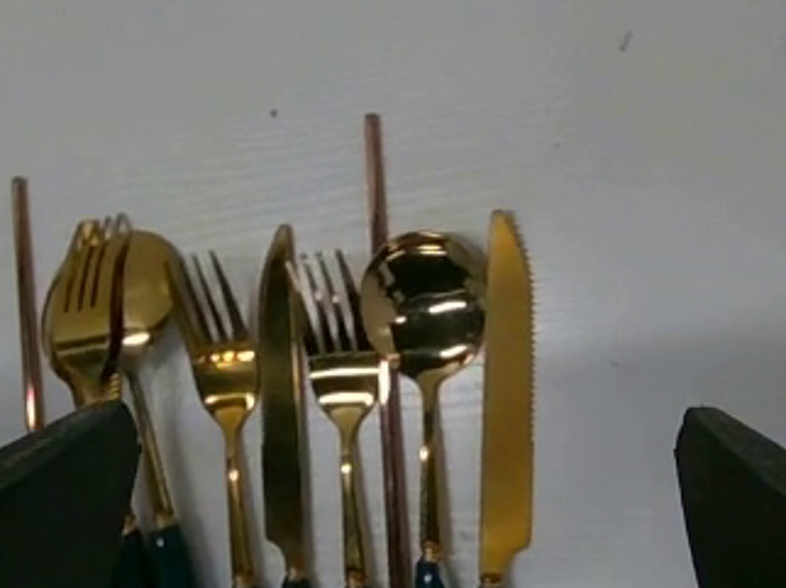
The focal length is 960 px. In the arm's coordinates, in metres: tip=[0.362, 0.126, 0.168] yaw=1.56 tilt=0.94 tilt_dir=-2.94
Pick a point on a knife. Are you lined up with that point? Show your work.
Knife: at (506, 337)
Where the gripper would land if lowered vertically: (565, 388)
Error right in the picture ≈ -0.018 m
Error up in the picture ≈ 0.015 m
Picture right, in the arm's axes = (cos(yaw), sin(yaw)) = (cos(1.56), sin(1.56)) = (0.011, 1.000)
Picture up, in the arm's axes = (-sin(yaw), cos(yaw)) = (-1.000, 0.011)
Move = error right × picture right + error up × picture up = -0.018 × (0.011, 1.000) + 0.015 × (-1.000, 0.011) = (-0.015, -0.018) m
Target = tip + move = (0.362, 0.126) + (-0.015, -0.018) = (0.347, 0.108) m
Length of the move = √((-0.015)² + (-0.018)²) = 0.023 m
Lined up (within 0.02 m)? 0.023 ≥ 0.02, so no
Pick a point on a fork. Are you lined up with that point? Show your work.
Fork: at (350, 379)
Where the gripper would land if lowered vertically: (565, 388)
Error right in the picture ≈ -0.069 m
Error up in the picture ≈ 0.002 m
Picture right, in the arm's axes = (cos(yaw), sin(yaw)) = (cos(1.56), sin(1.56)) = (0.011, 1.000)
Picture up, in the arm's axes = (-sin(yaw), cos(yaw)) = (-1.000, 0.011)
Move = error right × picture right + error up × picture up = -0.069 × (0.011, 1.000) + 0.002 × (-1.000, 0.011) = (-0.003, -0.069) m
Target = tip + move = (0.362, 0.126) + (-0.003, -0.069) = (0.359, 0.057) m
Length of the move = √((-0.003)² + (-0.069)²) = 0.069 m
Lined up (within 0.02 m)? 0.069 ≥ 0.02, so no
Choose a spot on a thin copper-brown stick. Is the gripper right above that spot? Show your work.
Thin copper-brown stick: at (394, 457)
Where the gripper would land if lowered vertically: (565, 388)
Error right in the picture ≈ -0.056 m
Error up in the picture ≈ -0.023 m
Picture right, in the arm's axes = (cos(yaw), sin(yaw)) = (cos(1.56), sin(1.56)) = (0.011, 1.000)
Picture up, in the arm's axes = (-sin(yaw), cos(yaw)) = (-1.000, 0.011)
Move = error right × picture right + error up × picture up = -0.056 × (0.011, 1.000) + (-0.023) × (-1.000, 0.011) = (0.022, -0.056) m
Target = tip + move = (0.362, 0.126) + (0.022, -0.056) = (0.384, 0.070) m
Length of the move = √(0.022² + (-0.056)²) = 0.060 m
Lined up (within 0.02 m)? 0.060 ≥ 0.02, so no
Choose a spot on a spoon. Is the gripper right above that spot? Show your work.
Spoon: at (421, 289)
Where the gripper would land if lowered vertically: (565, 388)
Error right in the picture ≈ -0.040 m
Error up in the picture ≈ 0.030 m
Picture right, in the arm's axes = (cos(yaw), sin(yaw)) = (cos(1.56), sin(1.56)) = (0.011, 1.000)
Picture up, in the arm's axes = (-sin(yaw), cos(yaw)) = (-1.000, 0.011)
Move = error right × picture right + error up × picture up = -0.040 × (0.011, 1.000) + 0.030 × (-1.000, 0.011) = (-0.030, -0.040) m
Target = tip + move = (0.362, 0.126) + (-0.030, -0.040) = (0.332, 0.086) m
Length of the move = √((-0.030)² + (-0.040)²) = 0.050 m
Lined up (within 0.02 m)? 0.050 ≥ 0.02, so no
